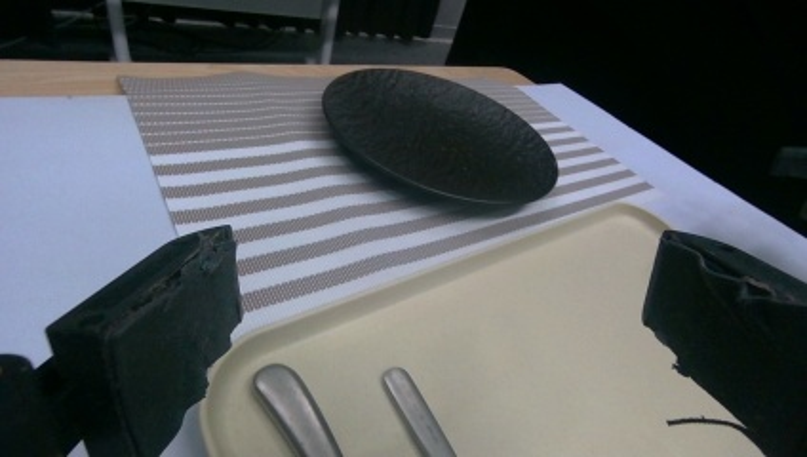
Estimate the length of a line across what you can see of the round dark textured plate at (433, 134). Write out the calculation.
Physical span ≈ 20.4 cm
Opposite edges: (324, 98), (557, 175)
Apparent span = √((557 − 324)² + (175 − 98)²) = 245 px
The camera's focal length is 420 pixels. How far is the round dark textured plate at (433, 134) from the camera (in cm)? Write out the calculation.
Depth = focal length × physical span / apparent span = 420 × 20.4 / 245 = 35.0 cm
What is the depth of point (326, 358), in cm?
18.9
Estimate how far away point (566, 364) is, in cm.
22.7
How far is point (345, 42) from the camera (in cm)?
224.4
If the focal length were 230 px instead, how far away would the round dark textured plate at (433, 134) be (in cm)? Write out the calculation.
Depth = focal length × physical span / apparent span = 230 × 20.4 / 245 = 19.2 cm
